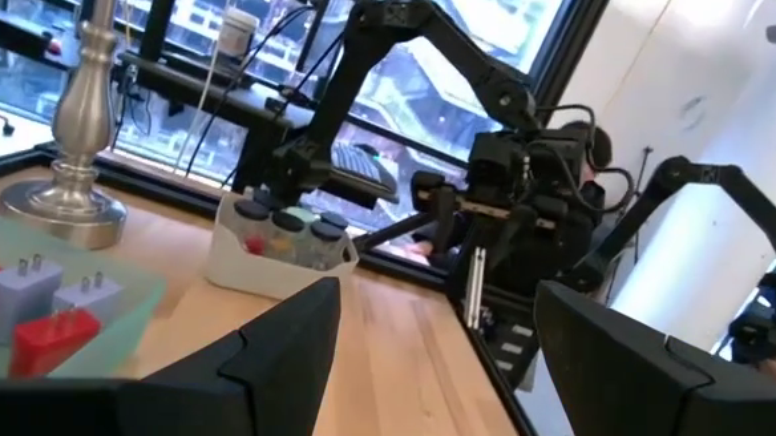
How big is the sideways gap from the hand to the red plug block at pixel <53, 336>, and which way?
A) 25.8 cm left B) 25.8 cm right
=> A) 25.8 cm left
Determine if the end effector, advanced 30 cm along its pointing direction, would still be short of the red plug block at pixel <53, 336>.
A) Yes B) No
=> B) No
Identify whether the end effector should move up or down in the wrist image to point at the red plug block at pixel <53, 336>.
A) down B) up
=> A) down
